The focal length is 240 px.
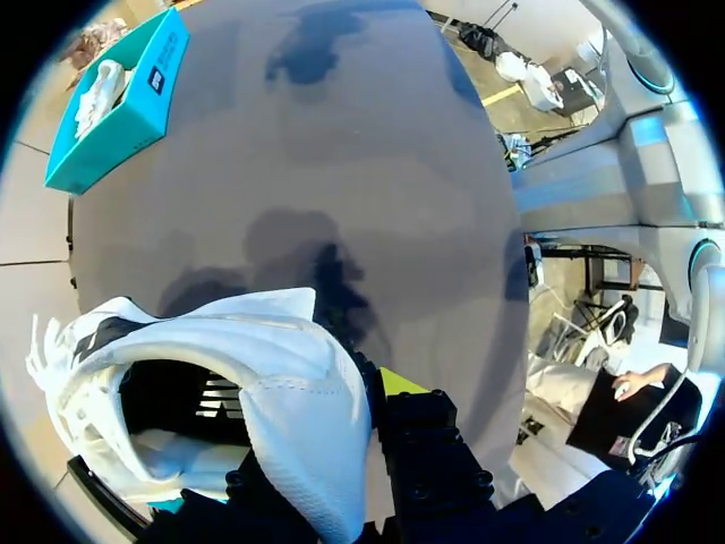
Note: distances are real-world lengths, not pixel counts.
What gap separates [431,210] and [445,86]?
11.59 inches

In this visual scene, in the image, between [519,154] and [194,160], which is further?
[519,154]

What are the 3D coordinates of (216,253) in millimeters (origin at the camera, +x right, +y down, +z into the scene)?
(-212, -36, 308)

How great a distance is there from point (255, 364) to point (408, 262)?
316mm

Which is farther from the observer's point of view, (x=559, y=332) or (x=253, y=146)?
(x=559, y=332)

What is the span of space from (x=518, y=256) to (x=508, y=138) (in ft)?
2.879

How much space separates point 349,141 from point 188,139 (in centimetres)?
28.3

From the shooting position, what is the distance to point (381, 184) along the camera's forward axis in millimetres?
346

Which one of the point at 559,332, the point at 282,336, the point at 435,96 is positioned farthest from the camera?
the point at 559,332

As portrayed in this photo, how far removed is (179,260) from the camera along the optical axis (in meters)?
0.295

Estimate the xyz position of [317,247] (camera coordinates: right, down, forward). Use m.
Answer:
(-0.061, -0.042, 0.336)

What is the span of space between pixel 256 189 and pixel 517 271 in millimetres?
490

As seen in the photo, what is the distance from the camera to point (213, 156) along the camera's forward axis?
294 millimetres

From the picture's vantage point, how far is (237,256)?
1.032ft

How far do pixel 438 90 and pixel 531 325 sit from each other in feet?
5.410

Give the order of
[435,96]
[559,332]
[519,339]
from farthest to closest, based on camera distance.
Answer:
[559,332]
[519,339]
[435,96]

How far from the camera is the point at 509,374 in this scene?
424 millimetres

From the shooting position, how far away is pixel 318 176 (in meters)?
0.329

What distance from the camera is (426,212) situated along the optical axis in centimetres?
36.3

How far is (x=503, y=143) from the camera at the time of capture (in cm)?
85.3

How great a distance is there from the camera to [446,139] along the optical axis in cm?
36.2

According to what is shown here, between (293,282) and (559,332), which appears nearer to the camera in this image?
(293,282)

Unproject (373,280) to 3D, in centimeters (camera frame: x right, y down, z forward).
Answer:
(1.9, 0.4, 35.3)
